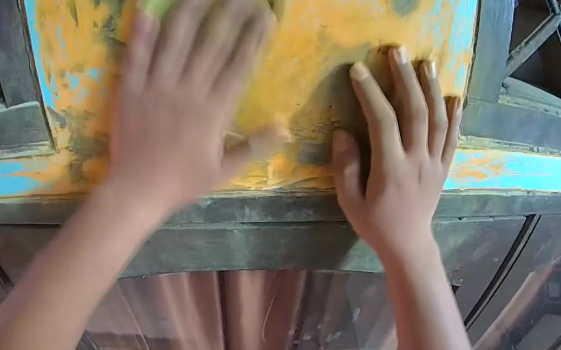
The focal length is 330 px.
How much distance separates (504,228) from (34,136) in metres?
0.546

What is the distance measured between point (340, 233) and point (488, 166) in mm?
178

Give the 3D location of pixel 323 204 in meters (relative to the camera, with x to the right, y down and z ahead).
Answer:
(0.040, 0.026, 0.307)

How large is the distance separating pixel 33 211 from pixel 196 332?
1.907ft

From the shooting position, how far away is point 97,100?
227 mm

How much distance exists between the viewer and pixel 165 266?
1.133 feet

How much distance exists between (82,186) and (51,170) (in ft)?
0.119

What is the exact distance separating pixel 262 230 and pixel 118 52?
0.212 m

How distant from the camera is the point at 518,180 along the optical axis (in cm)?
31.2

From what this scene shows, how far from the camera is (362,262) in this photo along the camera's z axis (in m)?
0.369

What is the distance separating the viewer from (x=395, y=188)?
0.809 feet

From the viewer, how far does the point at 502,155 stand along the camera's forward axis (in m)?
0.295

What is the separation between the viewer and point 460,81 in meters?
0.249

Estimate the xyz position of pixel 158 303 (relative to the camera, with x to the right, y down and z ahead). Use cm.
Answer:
(-25.6, 27.4, 63.8)

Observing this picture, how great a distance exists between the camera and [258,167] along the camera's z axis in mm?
278

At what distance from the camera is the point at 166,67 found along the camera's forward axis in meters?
0.208

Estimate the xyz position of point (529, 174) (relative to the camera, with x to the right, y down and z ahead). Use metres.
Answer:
(0.294, -0.011, 0.308)
